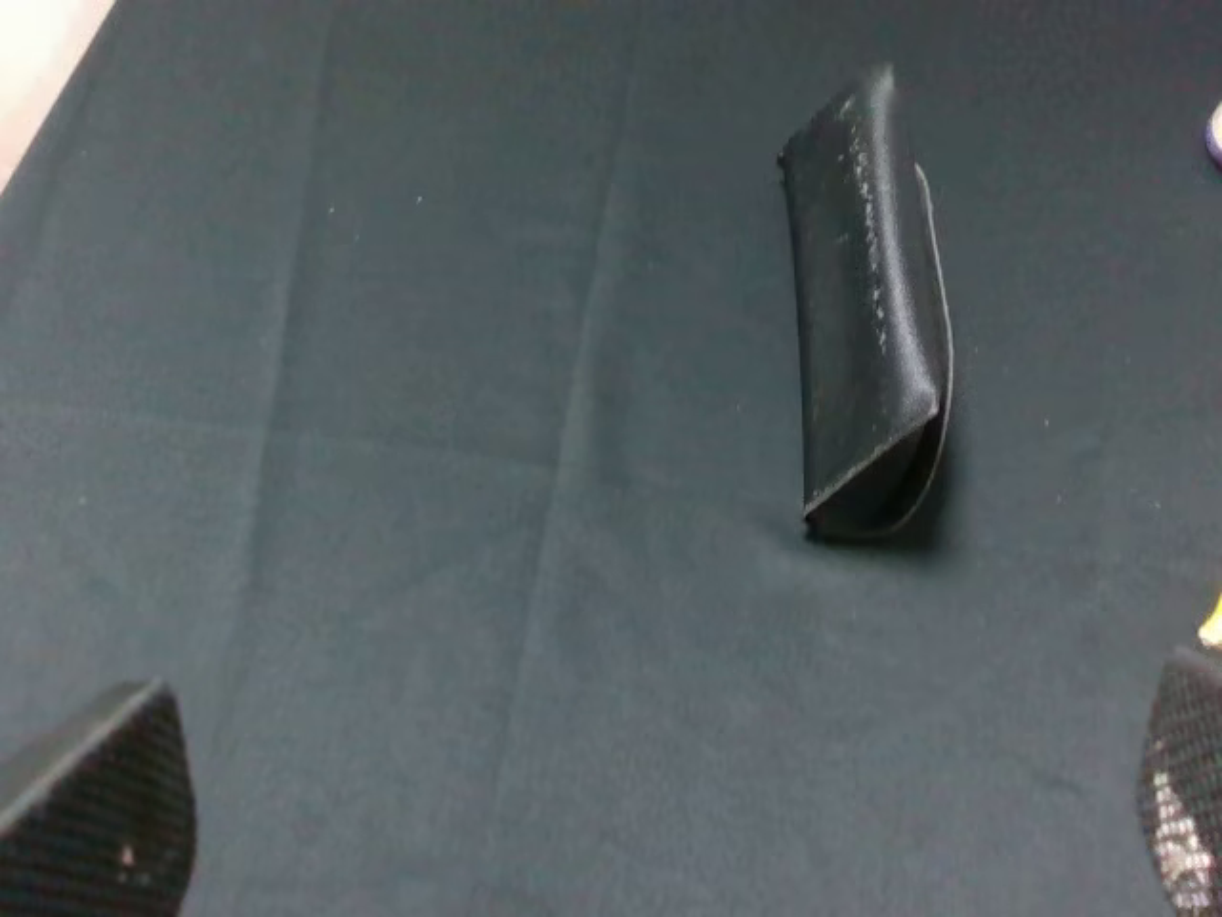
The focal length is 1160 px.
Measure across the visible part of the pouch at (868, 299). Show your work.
True size ≈ 17.5 cm
Opposite edges: (853, 83), (885, 534)
Size in pixels = sqrt((885 - 853)^2 + (534 - 83)^2) = 452 px
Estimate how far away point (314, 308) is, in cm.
44.7
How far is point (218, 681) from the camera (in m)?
0.371
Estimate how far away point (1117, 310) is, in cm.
49.2
